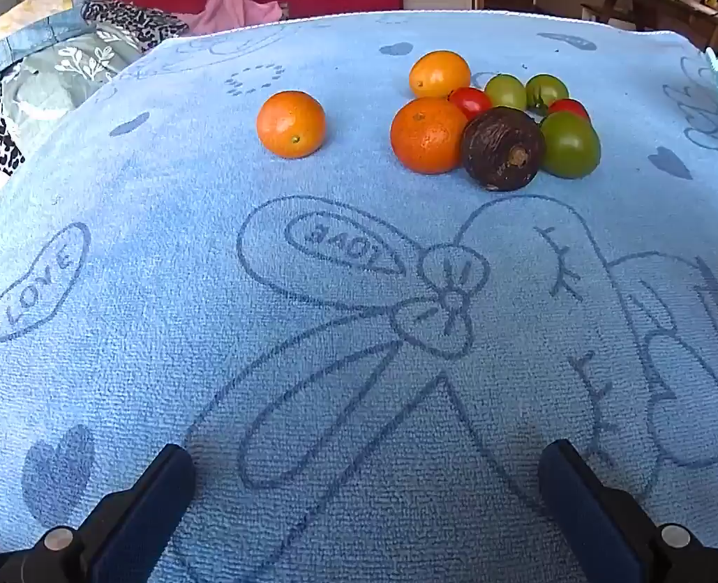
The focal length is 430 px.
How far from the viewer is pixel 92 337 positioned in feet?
0.471

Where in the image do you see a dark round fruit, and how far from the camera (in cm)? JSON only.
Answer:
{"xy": [503, 149], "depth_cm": 17.2}

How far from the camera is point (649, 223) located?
172 millimetres

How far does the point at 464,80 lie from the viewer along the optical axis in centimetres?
24.8

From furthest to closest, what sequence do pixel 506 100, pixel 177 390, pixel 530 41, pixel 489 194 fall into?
1. pixel 530 41
2. pixel 506 100
3. pixel 489 194
4. pixel 177 390

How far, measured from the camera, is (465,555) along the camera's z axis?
0.299 ft

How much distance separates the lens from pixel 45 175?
0.832 feet

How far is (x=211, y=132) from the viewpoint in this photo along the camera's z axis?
0.252 meters

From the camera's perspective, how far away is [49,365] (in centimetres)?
13.5

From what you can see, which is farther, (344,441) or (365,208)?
(365,208)

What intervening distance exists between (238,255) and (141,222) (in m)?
0.067

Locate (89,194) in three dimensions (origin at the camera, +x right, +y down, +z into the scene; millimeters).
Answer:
(-162, -61, 218)

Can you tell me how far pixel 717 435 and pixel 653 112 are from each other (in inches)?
10.67

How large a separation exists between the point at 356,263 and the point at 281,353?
0.047m

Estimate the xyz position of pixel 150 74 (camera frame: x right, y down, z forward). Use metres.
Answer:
(-0.224, -0.239, 0.383)

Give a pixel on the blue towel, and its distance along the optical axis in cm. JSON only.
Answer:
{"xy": [370, 563], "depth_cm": 9.2}

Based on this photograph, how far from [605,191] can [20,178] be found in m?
0.404

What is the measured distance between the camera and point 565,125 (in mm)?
182

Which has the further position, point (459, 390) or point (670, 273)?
point (670, 273)
